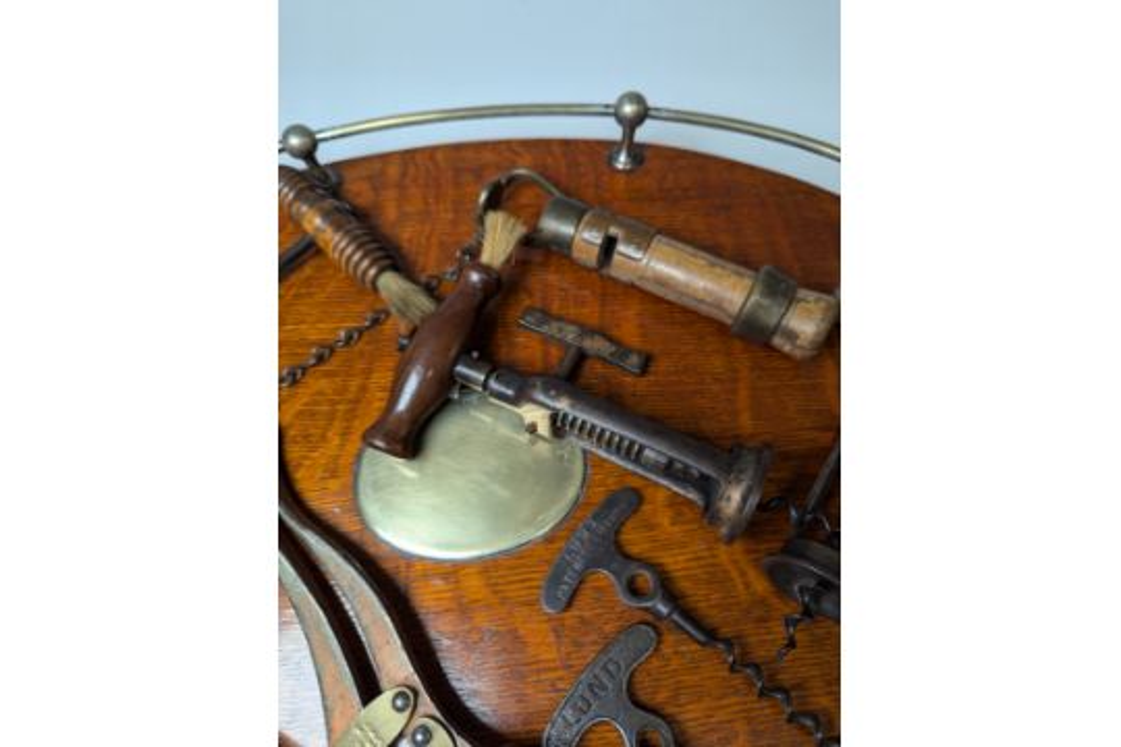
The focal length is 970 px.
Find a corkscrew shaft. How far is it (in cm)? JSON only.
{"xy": [634, 443], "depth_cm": 38.3}
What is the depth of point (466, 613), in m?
0.387
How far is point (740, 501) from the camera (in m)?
0.356
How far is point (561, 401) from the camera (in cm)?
39.0
